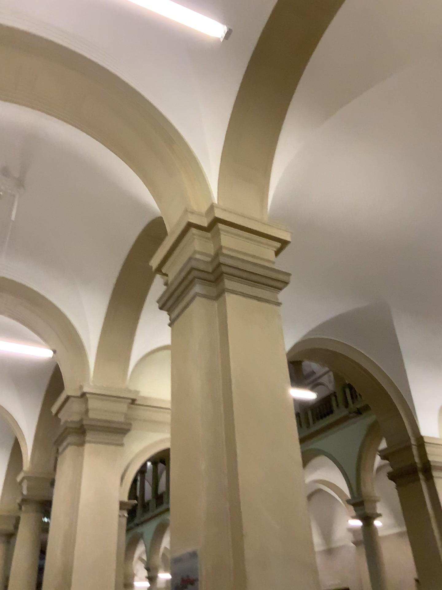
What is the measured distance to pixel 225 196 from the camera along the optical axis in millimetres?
4688

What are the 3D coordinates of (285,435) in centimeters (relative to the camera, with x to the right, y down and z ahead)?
(45, 100, 346)

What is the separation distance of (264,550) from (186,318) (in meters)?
1.80

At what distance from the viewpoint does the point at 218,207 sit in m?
4.64

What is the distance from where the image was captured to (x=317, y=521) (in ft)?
10.9

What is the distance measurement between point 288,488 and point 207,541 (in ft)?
2.04

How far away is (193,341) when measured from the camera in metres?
3.84

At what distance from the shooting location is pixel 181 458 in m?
3.43

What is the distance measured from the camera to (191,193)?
15.7 feet

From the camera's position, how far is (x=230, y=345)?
374 centimetres

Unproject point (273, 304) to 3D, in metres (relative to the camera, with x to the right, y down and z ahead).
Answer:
(0.44, 0.09, 4.16)

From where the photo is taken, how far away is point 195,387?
3.59 metres

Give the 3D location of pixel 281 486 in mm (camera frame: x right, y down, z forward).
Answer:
(391, 1278, 3268)

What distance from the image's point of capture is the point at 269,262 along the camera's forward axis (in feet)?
14.4
